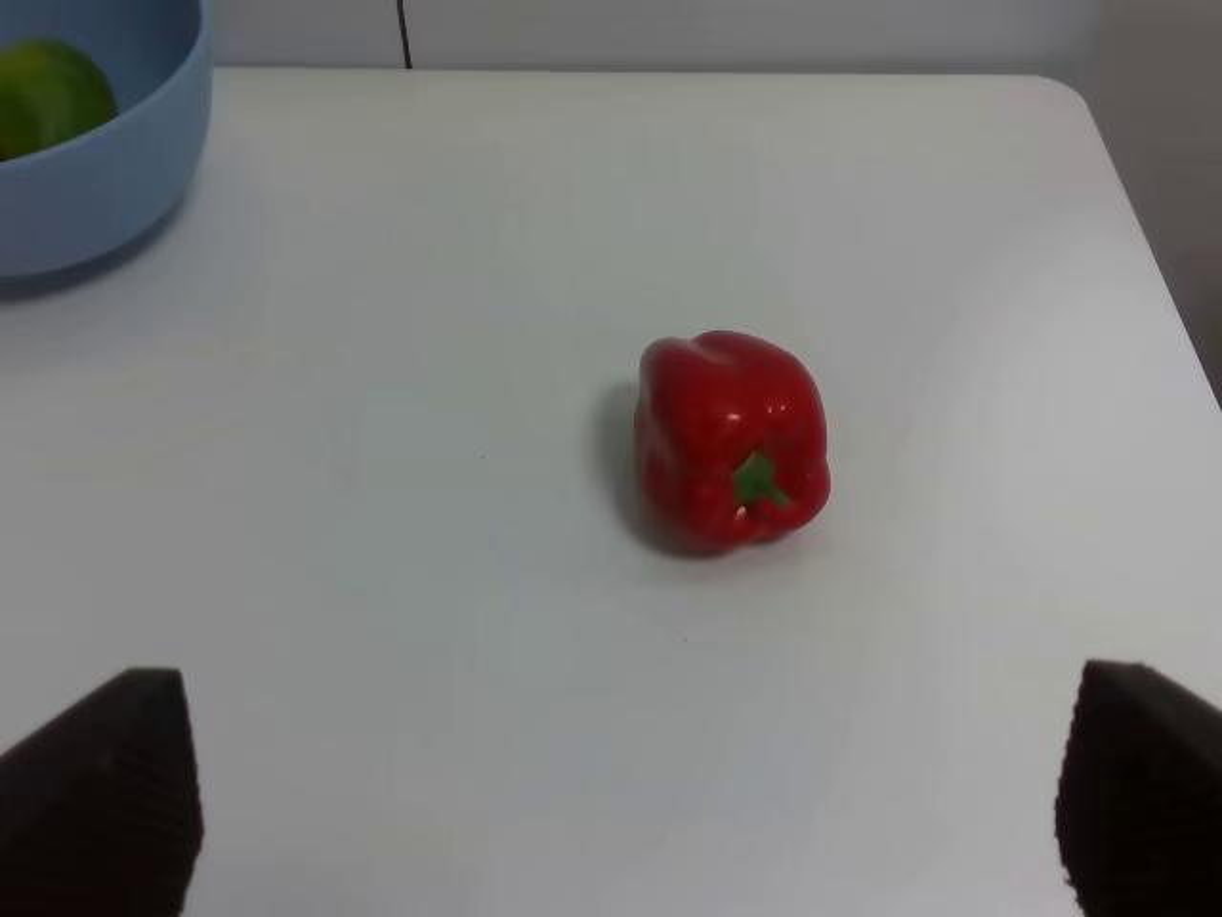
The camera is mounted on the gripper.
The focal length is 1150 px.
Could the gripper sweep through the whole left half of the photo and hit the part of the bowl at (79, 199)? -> yes
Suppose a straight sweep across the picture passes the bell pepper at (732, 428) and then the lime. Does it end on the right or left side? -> left
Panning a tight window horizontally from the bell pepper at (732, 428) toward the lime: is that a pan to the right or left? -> left
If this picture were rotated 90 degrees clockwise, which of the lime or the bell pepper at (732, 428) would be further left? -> the bell pepper
